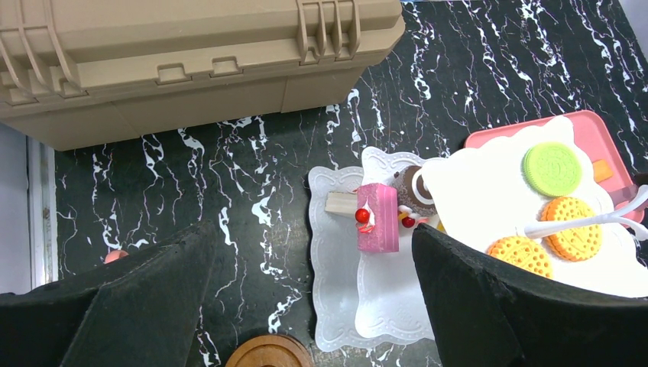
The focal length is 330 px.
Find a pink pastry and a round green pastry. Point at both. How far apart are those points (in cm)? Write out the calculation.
Pink pastry: at (377, 195), depth ≈ 32.2 cm
Round green pastry: at (552, 168), depth ≈ 25.1 cm
Offset across the image ≈ 12.5 cm
Depth offset = 32.2 − 25.1 = 7.1 cm
Straight-line distance = √(offset across the image² + depth offset²) = √(12.5² + 7.1²) = 14.4 cm
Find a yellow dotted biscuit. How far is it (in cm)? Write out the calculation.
Location: (516, 250)
Opposite edges: (495, 241), (550, 263)
Size in the image = √((550 − 495)² + (263 − 241)²) = 59 px
Real size ≈ 4.3 cm
Distance from the camera = focal length × real size / size in the image = 330 × 4.3 / 59 = 24.1 cm
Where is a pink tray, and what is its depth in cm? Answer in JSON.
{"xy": [592, 138], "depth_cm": 60.8}
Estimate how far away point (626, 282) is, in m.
0.234
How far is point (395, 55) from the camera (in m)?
0.578
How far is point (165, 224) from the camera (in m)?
0.440
